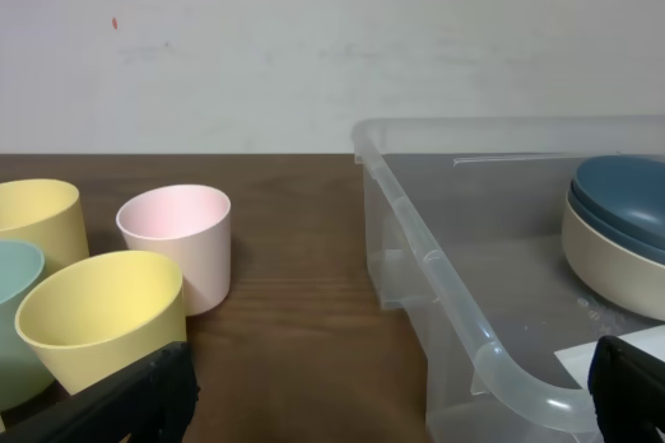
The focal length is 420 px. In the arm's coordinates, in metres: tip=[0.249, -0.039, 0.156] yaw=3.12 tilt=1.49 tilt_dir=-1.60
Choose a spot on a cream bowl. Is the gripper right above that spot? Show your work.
Cream bowl: at (650, 276)
Going straight down, the gripper lands: below the image
Offset right in the image ≈ 0.211 m
Offset up in the image ≈ 0.179 m
Image right, in the arm's axes = (cos(yaw), sin(yaw)) = (cos(3.12), sin(3.12)) = (-1.000, 0.022)
Image up, in the arm's axes = (-sin(yaw), cos(yaw)) = (-0.022, -1.000)
Move = offset right · image right + offset up · image up = 0.211 · (-1.000, 0.022) + 0.179 · (-0.022, -1.000) = (-0.215, -0.174) m
Target = tip + move = (0.249, -0.039) + (-0.215, -0.174) = (0.034, -0.213) m
Length of the move = √((-0.215)² + (-0.174)²) = 0.277 m
Lined up (within 0.02 m)? 0.277 ≥ 0.02, so no
